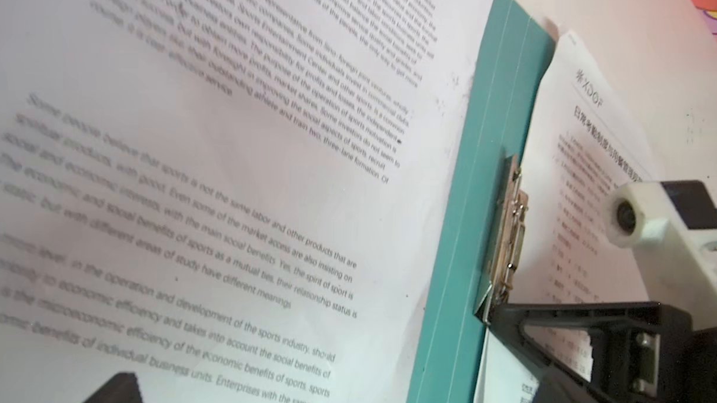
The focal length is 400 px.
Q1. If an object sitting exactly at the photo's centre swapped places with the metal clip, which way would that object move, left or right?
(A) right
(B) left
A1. (A)

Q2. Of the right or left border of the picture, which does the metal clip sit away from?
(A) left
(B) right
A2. (A)

